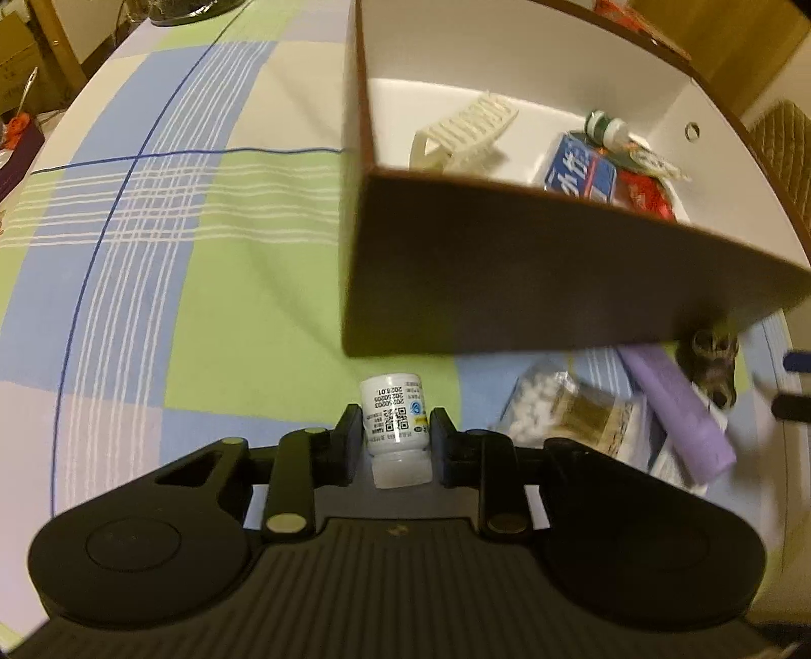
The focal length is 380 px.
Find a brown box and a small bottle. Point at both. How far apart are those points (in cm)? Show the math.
Brown box: at (451, 264), depth ≈ 10.7 cm
Small bottle: at (395, 417), depth ≈ 13.8 cm
Offset across the image ≈ 5.4 cm
Depth offset = 13.8 - 10.7 = 3.1 cm
Straight-line distance = √(offset across the image² + depth offset²) = √(5.4² + 3.1²) = 6.2 cm
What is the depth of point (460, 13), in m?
0.212
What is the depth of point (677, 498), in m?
0.055
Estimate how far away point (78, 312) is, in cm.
15.9
